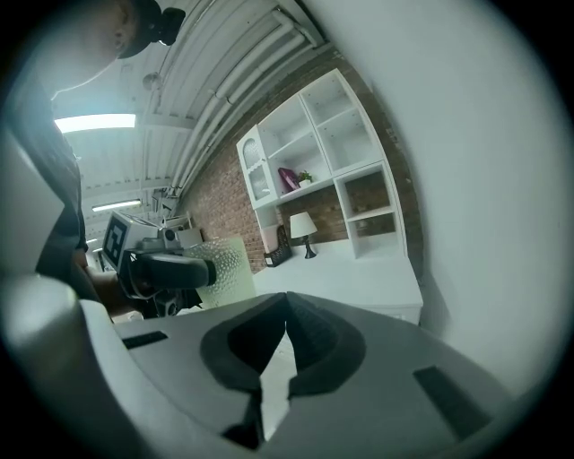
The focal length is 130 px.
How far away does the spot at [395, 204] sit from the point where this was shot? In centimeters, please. 55.4 cm
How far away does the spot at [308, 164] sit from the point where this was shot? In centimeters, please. 101.5 cm
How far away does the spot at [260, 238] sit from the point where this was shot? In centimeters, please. 163.5 cm
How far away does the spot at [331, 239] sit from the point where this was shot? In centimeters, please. 111.2 cm
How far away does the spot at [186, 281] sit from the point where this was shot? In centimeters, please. 9.4 cm
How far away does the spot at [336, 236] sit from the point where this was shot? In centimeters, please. 108.0 cm
